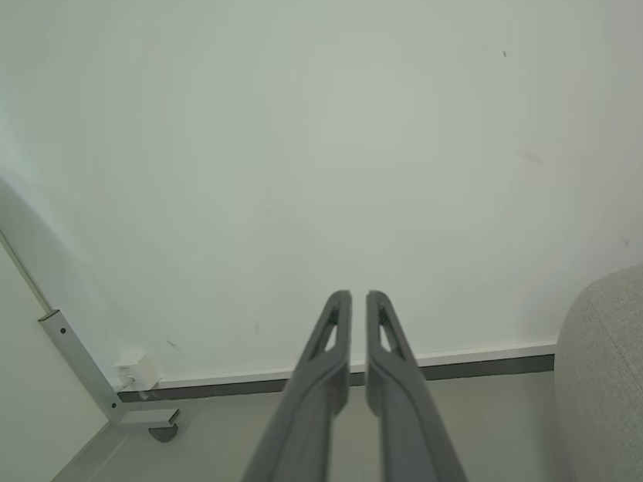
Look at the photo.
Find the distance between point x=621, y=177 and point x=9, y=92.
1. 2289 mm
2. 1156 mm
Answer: 2.
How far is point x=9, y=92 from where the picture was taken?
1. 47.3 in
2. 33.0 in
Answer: 2.
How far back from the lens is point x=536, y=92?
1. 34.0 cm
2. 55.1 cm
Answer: 2.
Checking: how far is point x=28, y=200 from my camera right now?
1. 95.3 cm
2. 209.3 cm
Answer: 1.
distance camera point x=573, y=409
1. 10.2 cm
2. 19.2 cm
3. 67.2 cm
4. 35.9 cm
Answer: 4.
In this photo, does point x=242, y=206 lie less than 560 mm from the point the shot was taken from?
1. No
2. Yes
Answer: 1.
